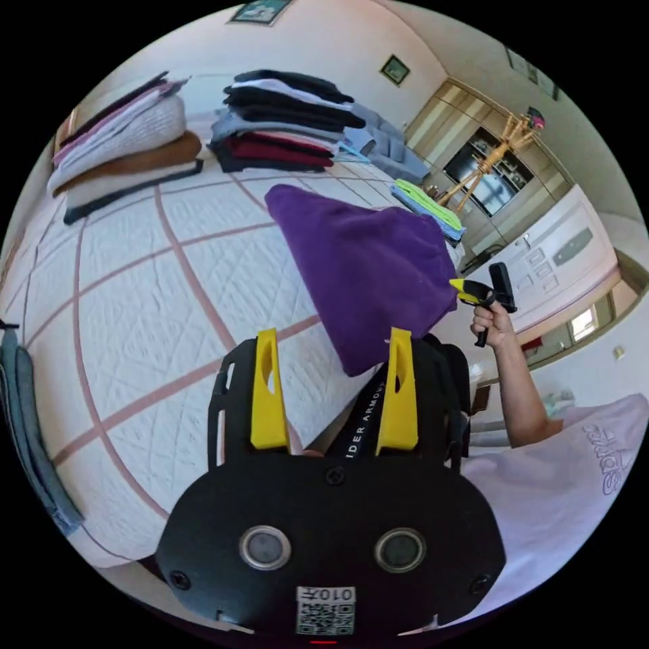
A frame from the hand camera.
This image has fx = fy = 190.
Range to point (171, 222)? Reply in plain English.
In this image, the depth of point (171, 222) is roughly 10.2 inches.
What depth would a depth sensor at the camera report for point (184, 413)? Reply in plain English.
The distance between the camera and point (184, 413) comes out to 6.6 inches.
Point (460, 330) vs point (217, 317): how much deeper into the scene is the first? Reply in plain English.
The distance from the camera to point (460, 330) exceeds that to point (217, 317) by 69.9 inches.
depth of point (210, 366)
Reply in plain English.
The camera is separated from point (210, 366) by 7.9 inches.
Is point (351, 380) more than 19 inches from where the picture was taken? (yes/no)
No.
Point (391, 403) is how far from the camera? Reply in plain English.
The range from the camera to point (391, 403) is 2.9 inches.
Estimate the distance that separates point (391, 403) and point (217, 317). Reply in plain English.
The real-world distance between point (391, 403) and point (217, 317) is approximately 9.3 inches.
